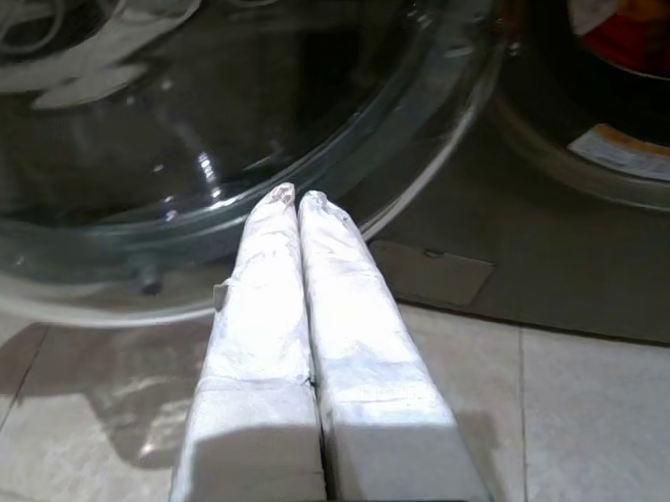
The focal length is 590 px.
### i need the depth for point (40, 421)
Close to 73.1 centimeters.

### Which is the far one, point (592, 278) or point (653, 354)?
It's point (653, 354).

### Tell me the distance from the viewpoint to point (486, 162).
Maybe 65.7 centimeters.

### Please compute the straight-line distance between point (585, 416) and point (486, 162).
41.7 centimeters

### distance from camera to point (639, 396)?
I'd estimate 88.5 centimeters.

